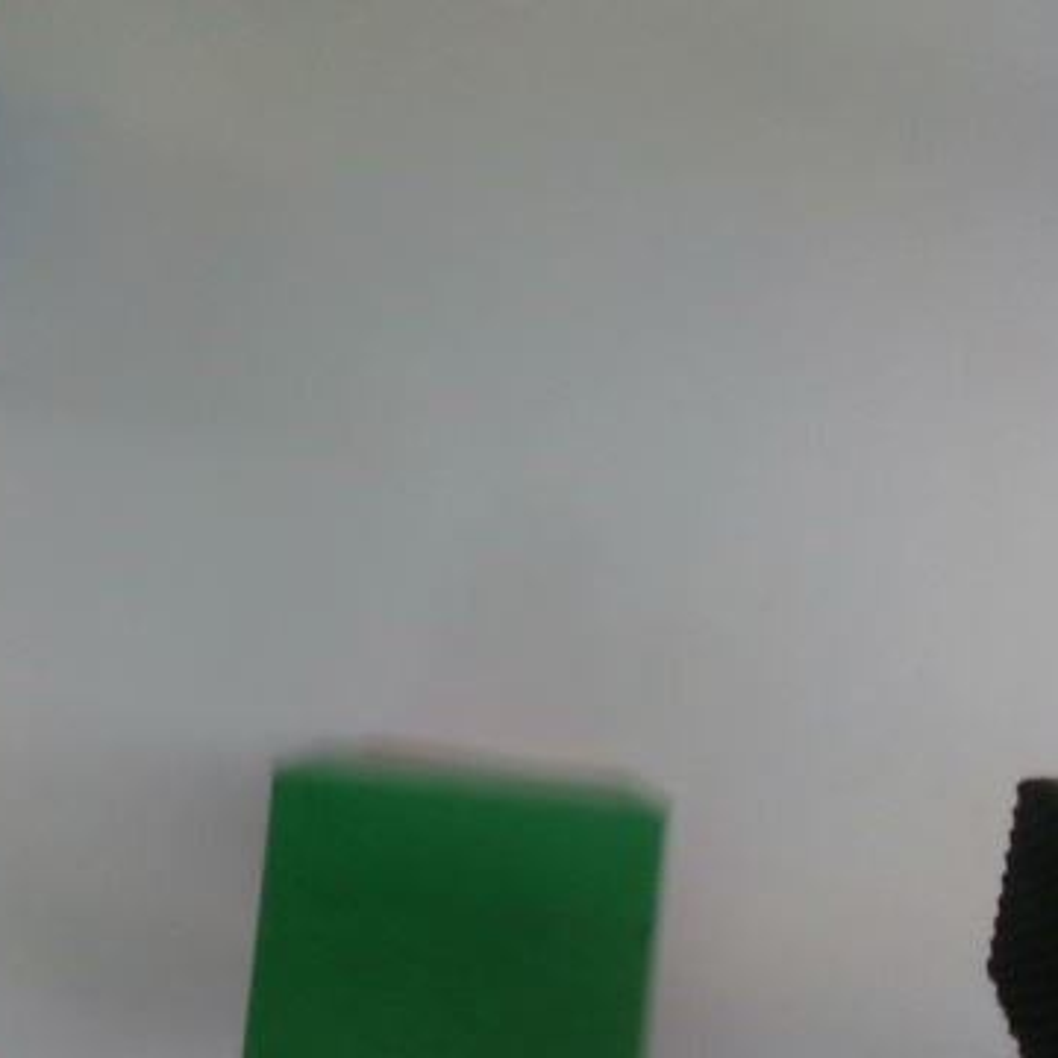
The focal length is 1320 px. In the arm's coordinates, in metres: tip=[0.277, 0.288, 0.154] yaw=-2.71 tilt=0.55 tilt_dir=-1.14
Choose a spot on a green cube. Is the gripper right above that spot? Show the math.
Green cube: pixel (459, 897)
Going straight down, the gripper lands at: (475, 870)
Offset right in the image ≈ -0.002 m
Offset up in the image ≈ -0.004 m
Image right, in the arm's axes = (cos(yaw), sin(yaw)) = (cos(-2.71), sin(-2.71)) = (-0.908, -0.418)
Image up, in the arm's axes = (-sin(yaw), cos(yaw)) = (0.418, -0.908)
Move = offset right × image right + offset up × image up = -0.002 × (-0.908, -0.418) + (-0.004) × (0.418, -0.908) = (0.000, 0.004) m
Goal = tip + move = (0.277, 0.288) + (0.000, 0.004) = (0.277, 0.292) m
Length of the move = √(0.000² + 0.004²) = 0.004 m
Lined up (within 0.02 m)? 0.004 < 0.02, so yes
